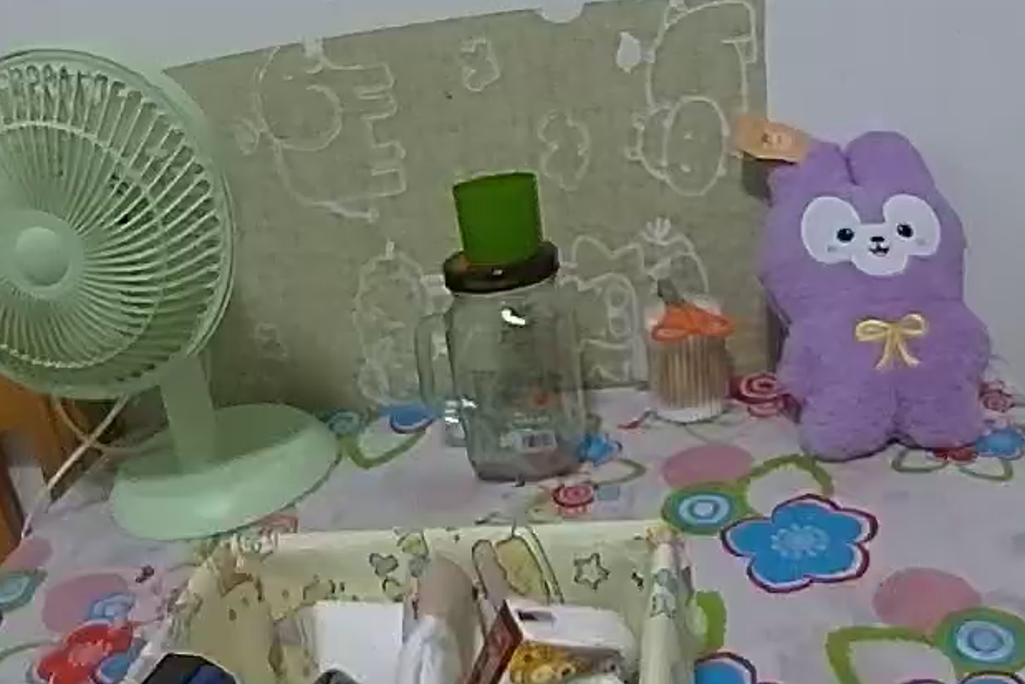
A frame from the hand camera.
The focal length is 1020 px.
If you numbered the purple plush bunny and the green desk fan from right to left, which would get number 1: the purple plush bunny or the green desk fan?
the purple plush bunny
Compared with the left side of the image, does the right side show more or less of the purple plush bunny?
more
If the photo were read like a map with north at the top, which of the green desk fan or the purple plush bunny would be further north?
the green desk fan
Is the green desk fan lost if only the left half of the frame is kept?
no
